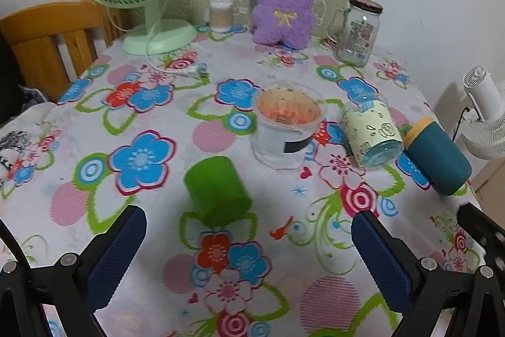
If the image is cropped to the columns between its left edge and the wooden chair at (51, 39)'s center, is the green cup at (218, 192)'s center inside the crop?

no

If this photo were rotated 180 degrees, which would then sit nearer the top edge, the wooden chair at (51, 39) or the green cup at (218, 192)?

the green cup

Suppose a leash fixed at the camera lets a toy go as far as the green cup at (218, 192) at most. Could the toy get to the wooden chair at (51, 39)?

no

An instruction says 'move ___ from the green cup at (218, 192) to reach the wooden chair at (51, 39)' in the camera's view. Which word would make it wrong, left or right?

right

